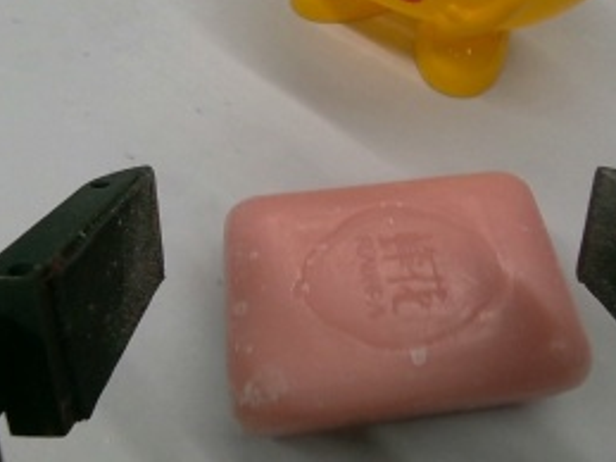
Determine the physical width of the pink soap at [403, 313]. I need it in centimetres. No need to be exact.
5cm
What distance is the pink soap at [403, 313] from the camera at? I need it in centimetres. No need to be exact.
11cm
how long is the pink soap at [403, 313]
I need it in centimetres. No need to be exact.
7cm
